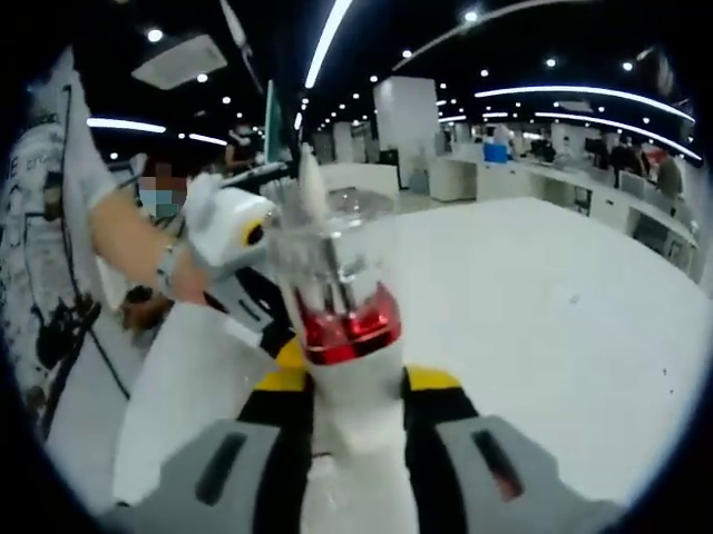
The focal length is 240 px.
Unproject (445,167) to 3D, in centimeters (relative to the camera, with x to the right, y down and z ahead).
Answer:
(123.5, -140.6, 293.5)

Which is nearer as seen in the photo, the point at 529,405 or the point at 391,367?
the point at 391,367

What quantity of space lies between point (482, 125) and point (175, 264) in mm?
5686

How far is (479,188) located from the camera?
2.418 m

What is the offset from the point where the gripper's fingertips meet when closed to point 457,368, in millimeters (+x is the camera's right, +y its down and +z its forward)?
(86, 44, 70)

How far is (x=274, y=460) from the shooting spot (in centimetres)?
4.6

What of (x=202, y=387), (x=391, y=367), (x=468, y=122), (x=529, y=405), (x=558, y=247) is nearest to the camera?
(x=391, y=367)

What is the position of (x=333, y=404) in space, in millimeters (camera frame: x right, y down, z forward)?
(-10, 59, 87)

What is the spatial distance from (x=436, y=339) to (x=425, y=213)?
50.7 cm

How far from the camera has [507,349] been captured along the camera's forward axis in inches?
8.02

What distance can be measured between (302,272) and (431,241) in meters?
0.444

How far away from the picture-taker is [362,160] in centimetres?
474.1

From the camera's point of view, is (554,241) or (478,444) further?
(554,241)

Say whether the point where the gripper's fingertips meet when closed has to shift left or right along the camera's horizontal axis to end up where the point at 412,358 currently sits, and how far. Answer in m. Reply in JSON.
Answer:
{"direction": "right", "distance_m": 0.044}

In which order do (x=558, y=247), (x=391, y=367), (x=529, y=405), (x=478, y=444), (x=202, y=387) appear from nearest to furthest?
(x=478, y=444) → (x=391, y=367) → (x=529, y=405) → (x=202, y=387) → (x=558, y=247)

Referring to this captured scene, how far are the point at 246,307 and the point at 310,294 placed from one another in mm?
140

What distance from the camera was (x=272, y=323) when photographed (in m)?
0.187

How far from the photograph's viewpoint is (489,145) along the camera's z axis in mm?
2115

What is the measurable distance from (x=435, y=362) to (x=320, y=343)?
0.584 ft

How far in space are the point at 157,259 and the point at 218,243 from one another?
0.359ft

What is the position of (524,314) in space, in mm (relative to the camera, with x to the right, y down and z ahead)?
(217, 62, 245)

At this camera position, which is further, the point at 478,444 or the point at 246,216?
the point at 246,216

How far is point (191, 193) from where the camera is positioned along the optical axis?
0.508 ft

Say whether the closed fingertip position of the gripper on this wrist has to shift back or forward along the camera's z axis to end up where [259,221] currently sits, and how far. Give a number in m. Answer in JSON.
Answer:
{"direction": "forward", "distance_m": 0.048}

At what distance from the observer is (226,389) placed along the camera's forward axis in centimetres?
19.2

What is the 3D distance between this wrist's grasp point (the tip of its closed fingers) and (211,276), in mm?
154

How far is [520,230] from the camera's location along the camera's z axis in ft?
1.632
